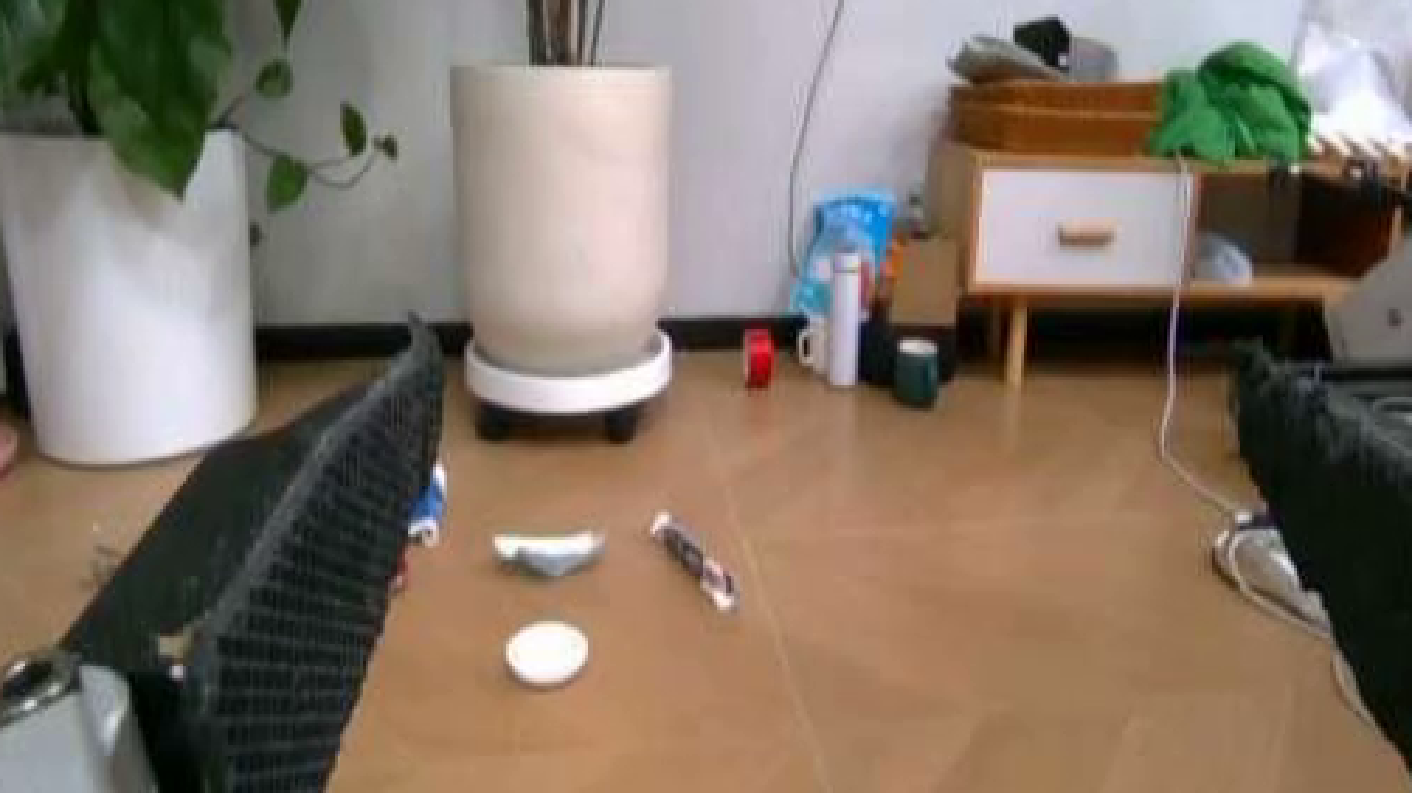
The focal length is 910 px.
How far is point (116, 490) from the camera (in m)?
1.43
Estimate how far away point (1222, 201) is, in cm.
225.6
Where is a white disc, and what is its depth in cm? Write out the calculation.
Position in the image: (549, 653)
Edge pixels: (507, 655), (586, 655)
Size in the image = 586 - 507 = 79 px
Real size ≈ 9.2 cm
Depth = focal length * real size / size in the image = 910 * 9.2 / 79 = 106.0 cm
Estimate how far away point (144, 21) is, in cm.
135.5
